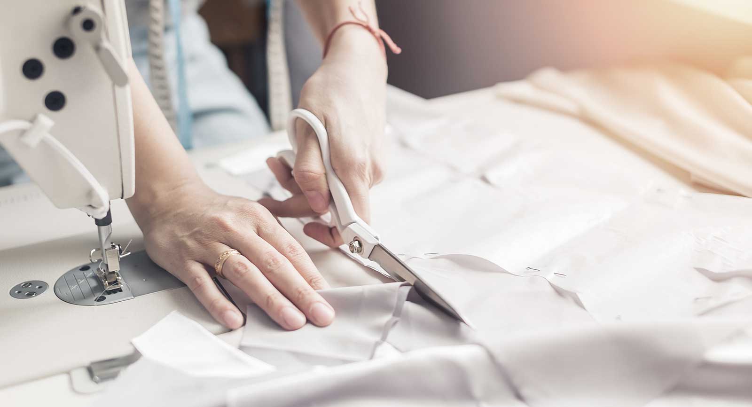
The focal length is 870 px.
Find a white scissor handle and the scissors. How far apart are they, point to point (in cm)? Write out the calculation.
White scissor handle: at (334, 183), depth: about 70.0 cm
Scissors: at (357, 225), depth: about 67.4 cm
Gap in the image plane: about 3.8 cm
Depth gap = 70.0 - 67.4 = 2.6 cm
Total distance = sqrt(gap in the image plane^2 + depth gap^2) = sqrt(3.8^2 + 2.6^2) = 4.6 cm
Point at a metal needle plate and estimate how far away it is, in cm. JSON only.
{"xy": [130, 272], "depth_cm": 68.3}
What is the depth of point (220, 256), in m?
0.662
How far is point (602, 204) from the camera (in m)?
0.770
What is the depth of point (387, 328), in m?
0.609
